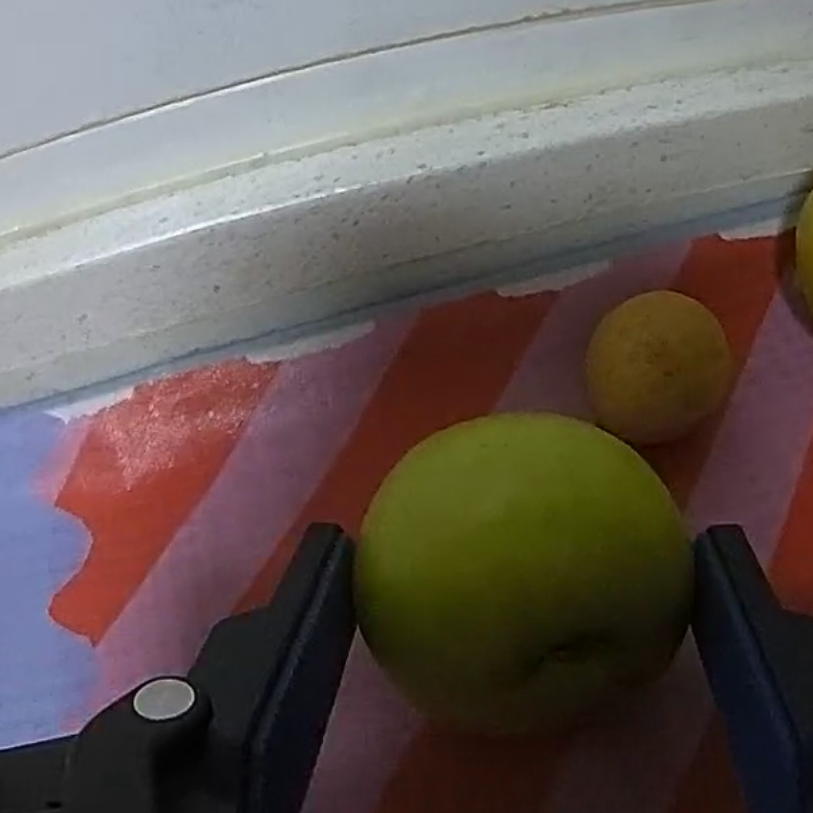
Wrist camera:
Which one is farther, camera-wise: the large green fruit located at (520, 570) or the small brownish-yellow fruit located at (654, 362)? small brownish-yellow fruit
